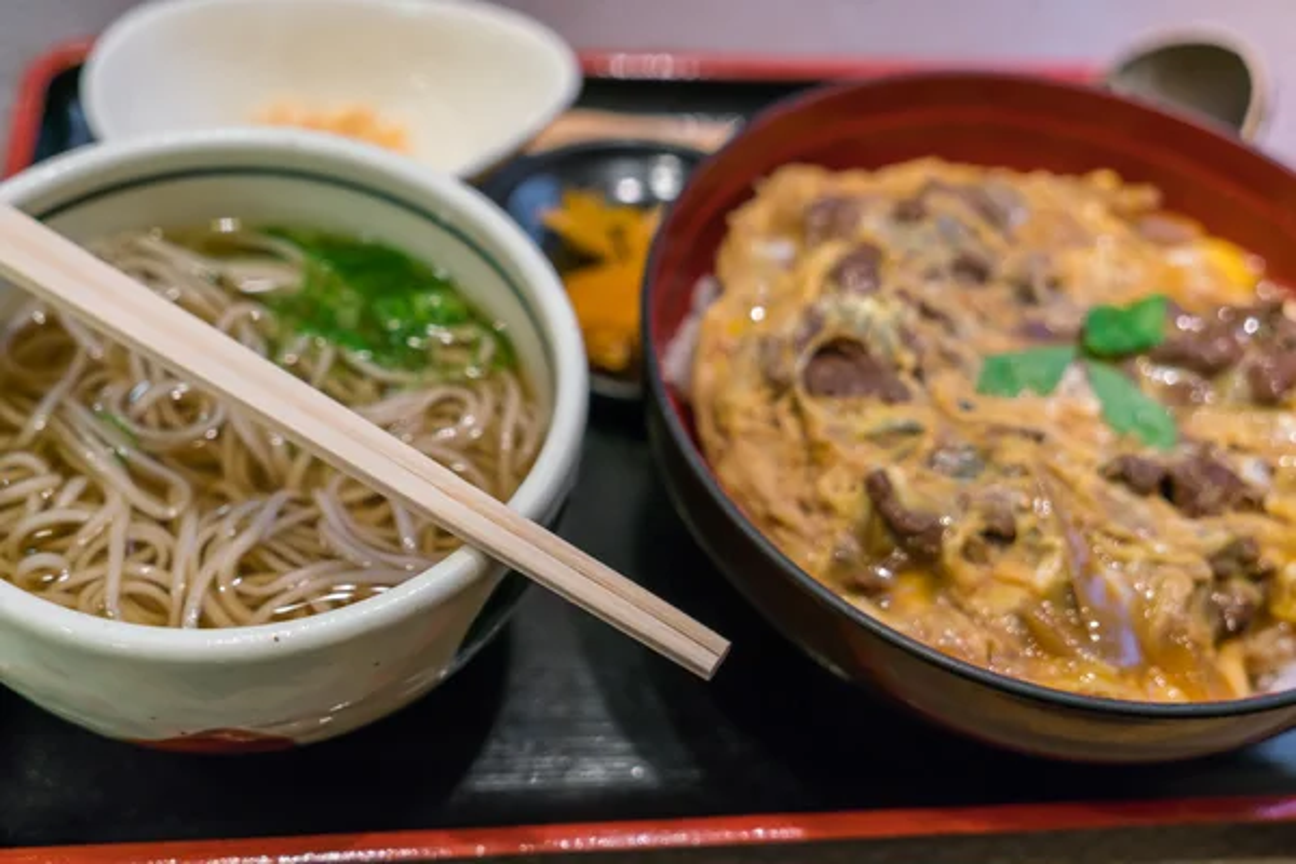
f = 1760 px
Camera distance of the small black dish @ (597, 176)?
48.3 cm
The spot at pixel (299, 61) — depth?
48.9 cm
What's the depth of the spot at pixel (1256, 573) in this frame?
38.0 cm
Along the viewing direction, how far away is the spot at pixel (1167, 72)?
49.0 cm
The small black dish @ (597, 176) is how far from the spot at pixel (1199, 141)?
15.9 cm
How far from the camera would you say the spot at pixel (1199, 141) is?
45.6 cm
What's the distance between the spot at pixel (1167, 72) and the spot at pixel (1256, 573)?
17.1 cm
